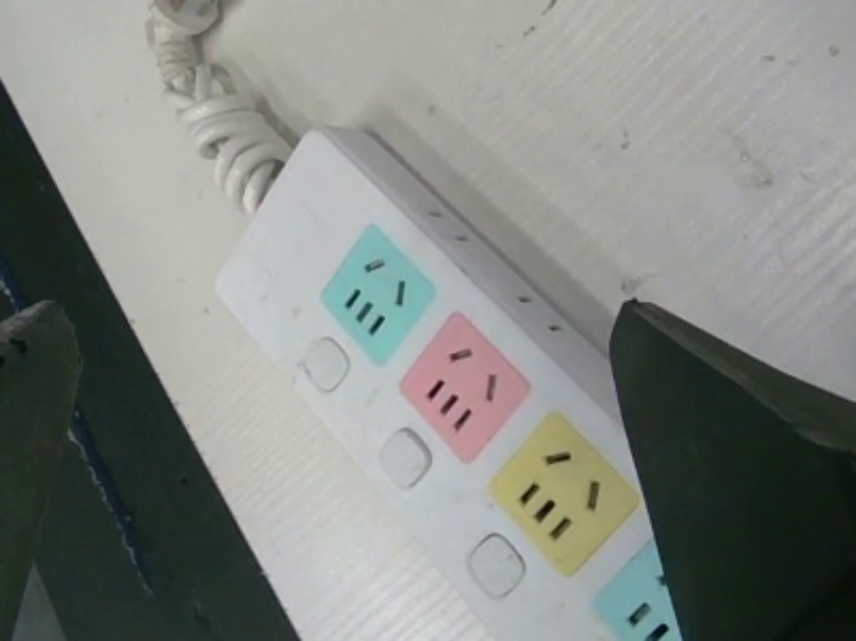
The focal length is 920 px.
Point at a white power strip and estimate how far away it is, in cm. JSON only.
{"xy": [450, 377], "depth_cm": 28.0}
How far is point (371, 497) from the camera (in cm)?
33.1
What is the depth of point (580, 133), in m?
0.291
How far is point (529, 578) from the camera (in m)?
0.263
